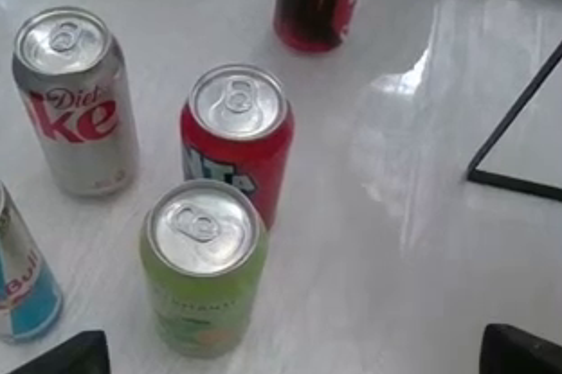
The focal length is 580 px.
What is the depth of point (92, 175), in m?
0.398
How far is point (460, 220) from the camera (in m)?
0.448
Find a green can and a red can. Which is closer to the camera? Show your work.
Green can: at (202, 232), depth ≈ 28.8 cm
Red can: at (235, 112), depth ≈ 31.8 cm
Comparison: 28.8 < 31.8
Closer: green can
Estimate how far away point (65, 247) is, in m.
0.416
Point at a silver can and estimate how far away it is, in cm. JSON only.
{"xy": [71, 76], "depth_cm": 32.4}
